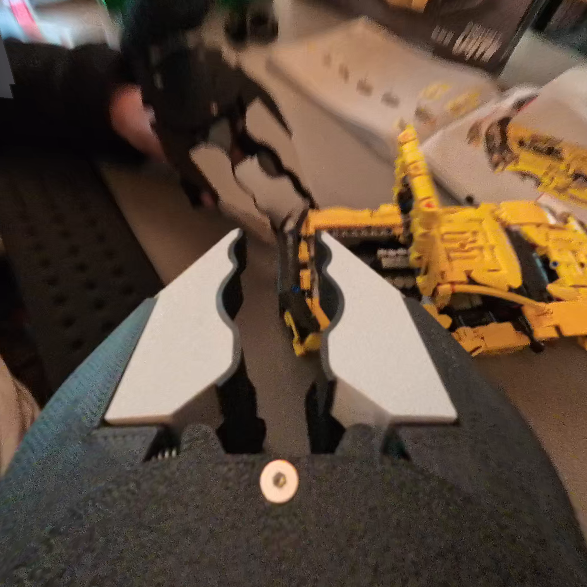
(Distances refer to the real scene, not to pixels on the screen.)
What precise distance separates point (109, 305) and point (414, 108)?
396 millimetres

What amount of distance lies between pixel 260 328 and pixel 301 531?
0.217 meters

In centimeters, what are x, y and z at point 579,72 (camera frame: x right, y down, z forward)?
(40.4, -31.5, 42.7)

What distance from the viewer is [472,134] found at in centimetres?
34.8

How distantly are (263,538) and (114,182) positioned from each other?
373mm

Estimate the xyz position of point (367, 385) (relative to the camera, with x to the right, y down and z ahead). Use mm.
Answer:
(16, 20, 71)

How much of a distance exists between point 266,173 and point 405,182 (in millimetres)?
155

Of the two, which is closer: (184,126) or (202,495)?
(202,495)

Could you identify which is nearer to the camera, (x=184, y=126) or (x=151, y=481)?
(x=151, y=481)

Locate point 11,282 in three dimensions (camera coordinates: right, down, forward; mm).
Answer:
(-265, -12, 284)

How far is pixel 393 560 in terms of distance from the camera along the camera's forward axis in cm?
4.6

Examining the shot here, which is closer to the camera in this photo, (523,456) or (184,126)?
(523,456)

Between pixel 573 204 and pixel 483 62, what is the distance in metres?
0.252

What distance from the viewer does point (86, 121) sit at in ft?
0.925

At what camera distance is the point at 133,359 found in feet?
0.247

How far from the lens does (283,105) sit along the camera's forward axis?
1.275 feet

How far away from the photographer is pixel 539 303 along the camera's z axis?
0.217m

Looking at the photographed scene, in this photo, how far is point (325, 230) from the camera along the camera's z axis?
0.821 ft

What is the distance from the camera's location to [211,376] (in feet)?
0.237

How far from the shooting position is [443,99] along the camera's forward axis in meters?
0.373

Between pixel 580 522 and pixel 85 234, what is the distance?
42.0 cm
